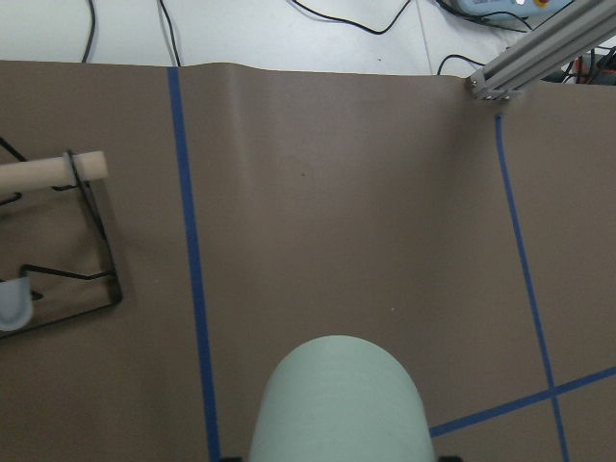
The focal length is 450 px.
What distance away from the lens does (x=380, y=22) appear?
66.4 centimetres

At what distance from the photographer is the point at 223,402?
399mm

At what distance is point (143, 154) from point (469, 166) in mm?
378

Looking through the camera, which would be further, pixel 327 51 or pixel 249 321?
pixel 327 51

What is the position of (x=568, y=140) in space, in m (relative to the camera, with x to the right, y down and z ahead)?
(0.366, -0.131, 0.627)

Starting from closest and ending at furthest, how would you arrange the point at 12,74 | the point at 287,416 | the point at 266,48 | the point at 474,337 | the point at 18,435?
the point at 287,416
the point at 18,435
the point at 12,74
the point at 474,337
the point at 266,48

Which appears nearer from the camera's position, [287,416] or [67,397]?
[287,416]

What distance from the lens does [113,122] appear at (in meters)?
0.409

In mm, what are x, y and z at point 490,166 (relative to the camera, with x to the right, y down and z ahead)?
(231, -85, 566)

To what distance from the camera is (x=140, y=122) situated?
0.418 metres

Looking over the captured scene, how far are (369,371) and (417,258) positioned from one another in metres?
0.352

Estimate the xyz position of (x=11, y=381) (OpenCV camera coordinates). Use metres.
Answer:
(-0.230, 0.115, 0.344)

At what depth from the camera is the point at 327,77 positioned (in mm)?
500

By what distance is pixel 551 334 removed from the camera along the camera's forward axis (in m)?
0.554

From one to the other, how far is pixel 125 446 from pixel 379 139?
394 mm

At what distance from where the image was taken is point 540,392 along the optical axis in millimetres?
532

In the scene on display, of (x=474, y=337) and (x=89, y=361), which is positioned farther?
(x=474, y=337)

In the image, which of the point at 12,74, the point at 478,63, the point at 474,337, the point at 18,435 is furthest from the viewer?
the point at 478,63

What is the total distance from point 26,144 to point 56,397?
0.692 feet

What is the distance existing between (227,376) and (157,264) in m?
0.120

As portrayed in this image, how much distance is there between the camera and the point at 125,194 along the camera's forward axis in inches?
15.81

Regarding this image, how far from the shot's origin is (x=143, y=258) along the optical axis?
39.7 centimetres

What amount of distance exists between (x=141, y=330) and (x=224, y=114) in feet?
0.726
